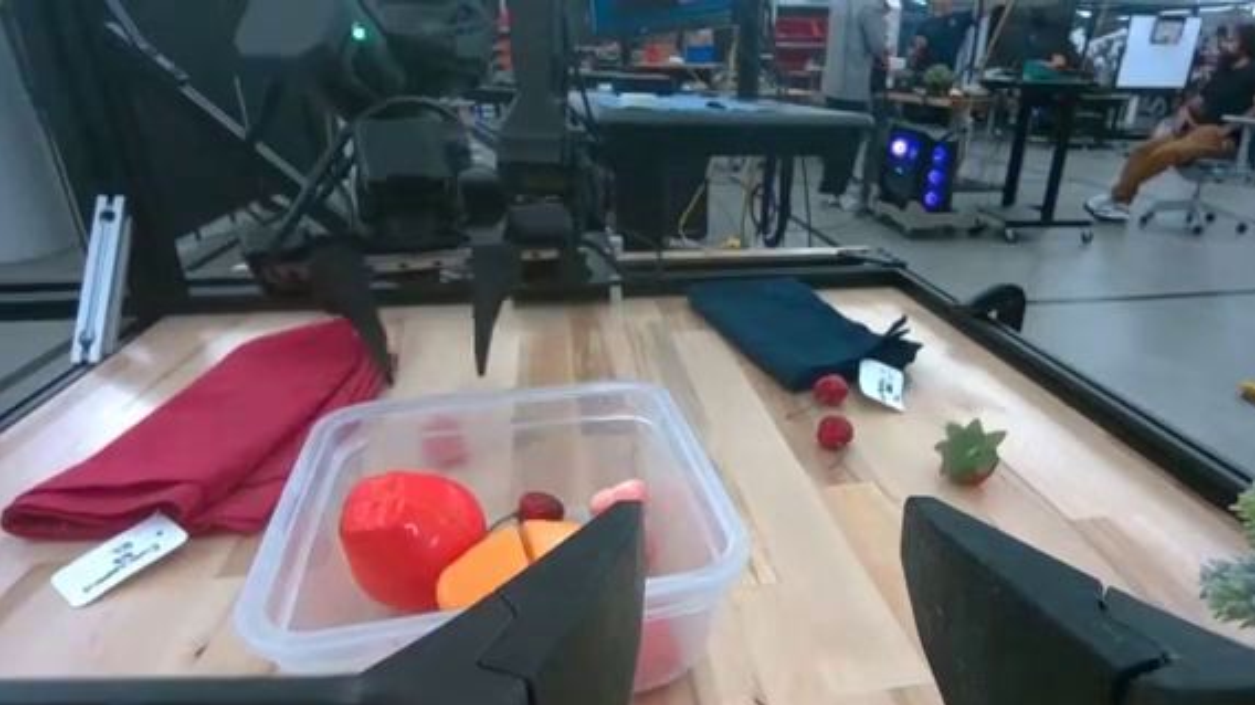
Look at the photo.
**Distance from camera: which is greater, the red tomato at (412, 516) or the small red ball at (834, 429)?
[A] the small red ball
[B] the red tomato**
A

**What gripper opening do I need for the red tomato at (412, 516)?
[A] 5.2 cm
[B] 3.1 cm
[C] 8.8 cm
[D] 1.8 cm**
A

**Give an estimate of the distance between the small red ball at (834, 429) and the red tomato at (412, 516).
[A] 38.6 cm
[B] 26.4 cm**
B

